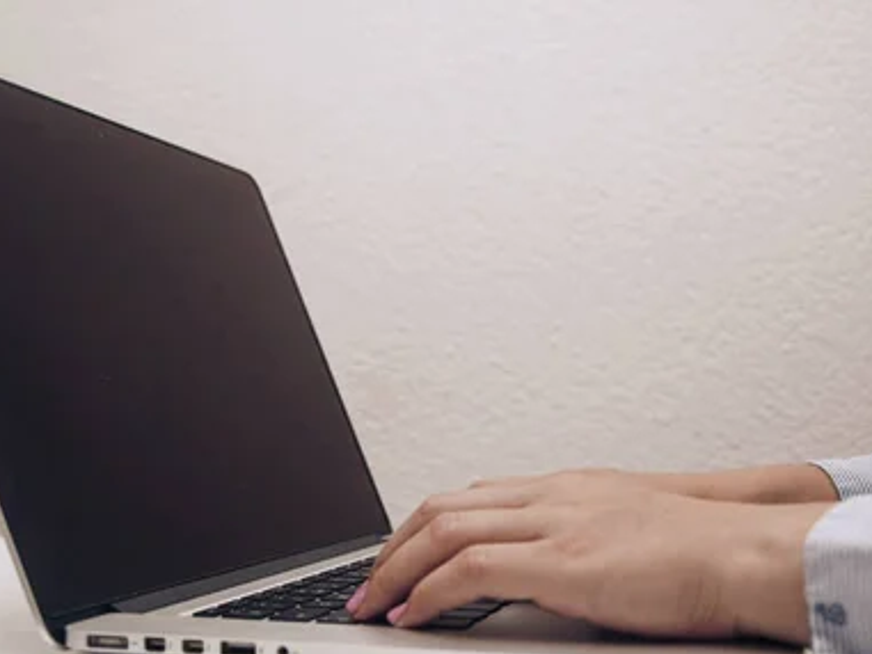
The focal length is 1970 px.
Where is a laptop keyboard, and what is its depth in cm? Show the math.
Position in the image: (333, 602)
Edges: (195, 613), (500, 607)
Size in the image = sqrt((500 - 195)**2 + (613 - 607)**2) = 305 px
Physical size ~ 9.8 cm
Depth = focal length * physical size / size in the image = 1970 * 9.8 / 305 = 63.3 cm
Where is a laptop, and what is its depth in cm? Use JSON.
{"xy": [168, 396], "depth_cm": 69.5}
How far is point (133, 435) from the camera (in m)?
0.66
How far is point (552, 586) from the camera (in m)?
0.56
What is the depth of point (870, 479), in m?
0.74
